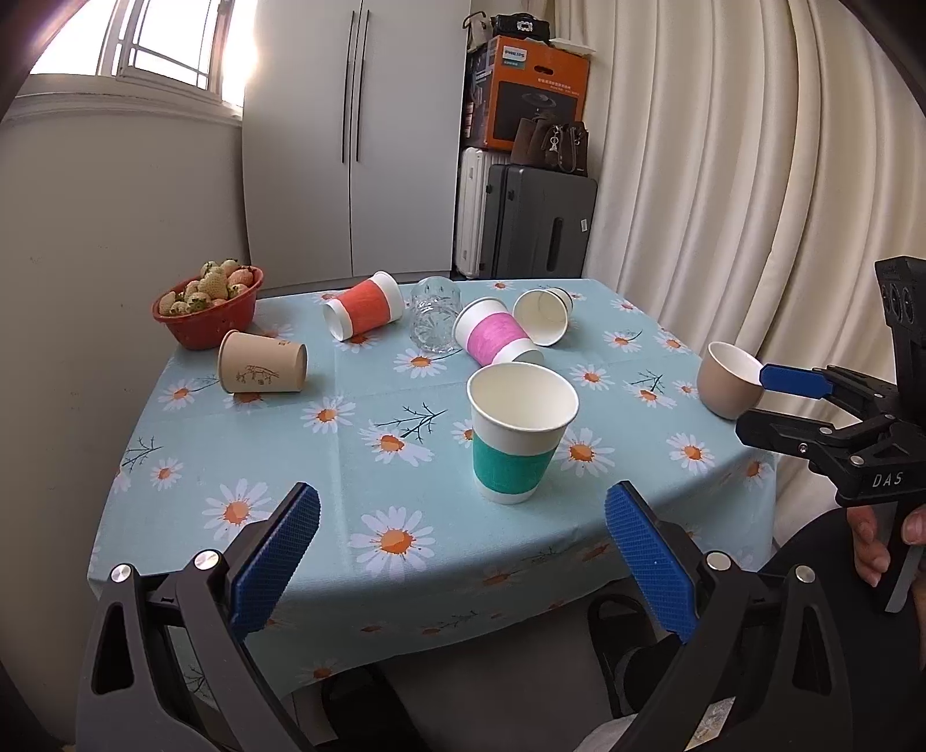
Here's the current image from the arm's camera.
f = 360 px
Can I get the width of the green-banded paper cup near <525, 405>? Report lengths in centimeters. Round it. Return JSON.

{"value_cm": 6}

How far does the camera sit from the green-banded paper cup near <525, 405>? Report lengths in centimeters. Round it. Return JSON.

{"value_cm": 27}

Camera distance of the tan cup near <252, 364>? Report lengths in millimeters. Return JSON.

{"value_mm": 316}

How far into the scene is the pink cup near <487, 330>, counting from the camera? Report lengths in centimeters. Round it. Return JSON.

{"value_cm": 38}

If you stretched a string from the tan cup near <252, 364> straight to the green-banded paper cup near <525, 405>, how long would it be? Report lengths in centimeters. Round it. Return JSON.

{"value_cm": 27}

